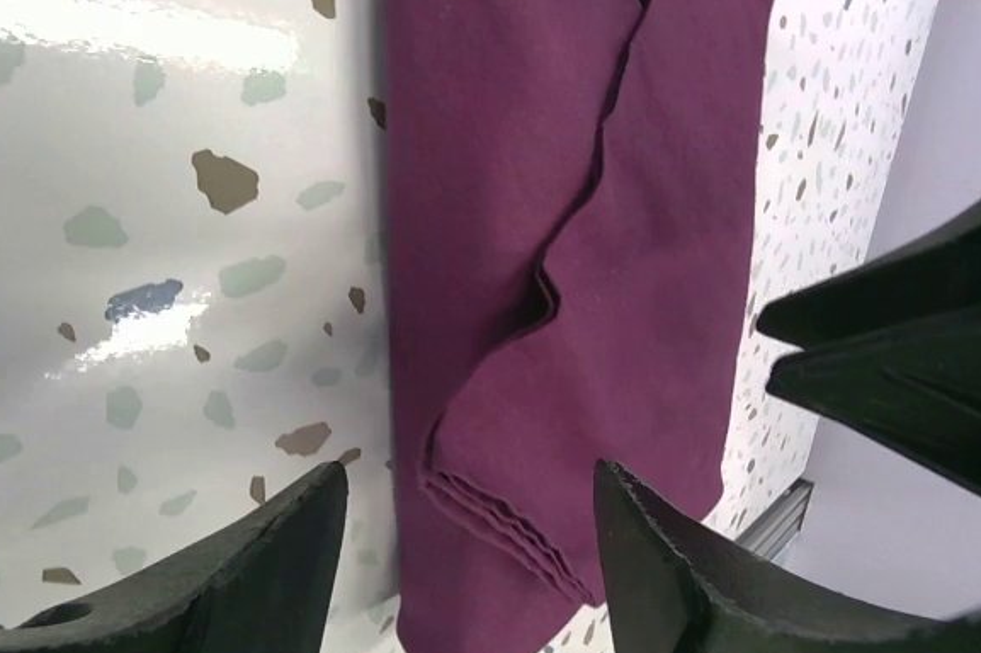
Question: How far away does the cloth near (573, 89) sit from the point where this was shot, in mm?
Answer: 207

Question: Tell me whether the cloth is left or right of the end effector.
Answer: right

